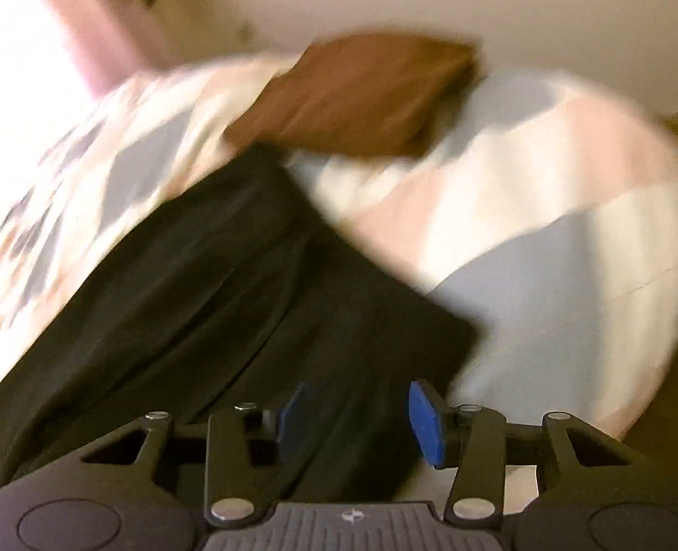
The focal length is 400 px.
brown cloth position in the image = [358, 98]
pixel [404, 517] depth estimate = 5 centimetres.
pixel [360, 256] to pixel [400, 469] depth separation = 10 centimetres.
